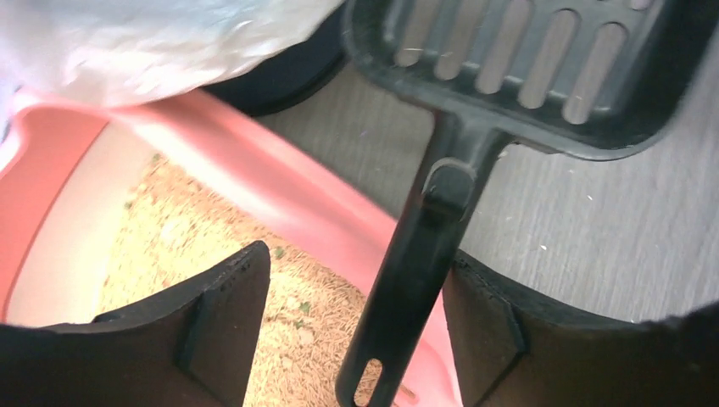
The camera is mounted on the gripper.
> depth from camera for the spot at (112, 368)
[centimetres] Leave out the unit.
5.5
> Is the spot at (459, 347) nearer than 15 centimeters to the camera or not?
yes
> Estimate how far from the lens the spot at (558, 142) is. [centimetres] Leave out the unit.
10.4
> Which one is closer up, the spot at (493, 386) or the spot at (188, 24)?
spot at (493, 386)
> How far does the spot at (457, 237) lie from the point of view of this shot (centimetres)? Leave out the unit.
11.9
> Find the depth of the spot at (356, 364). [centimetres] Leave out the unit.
12.7
